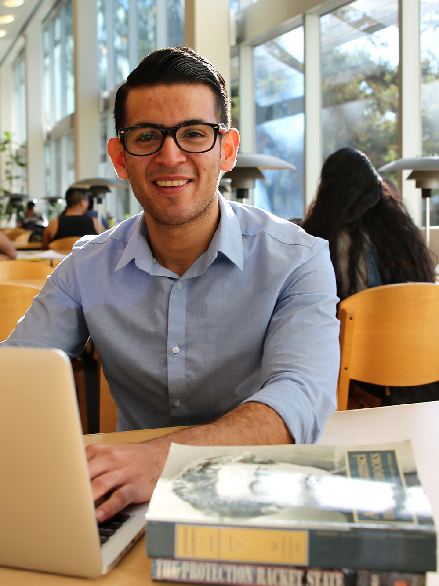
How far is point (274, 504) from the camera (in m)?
0.551
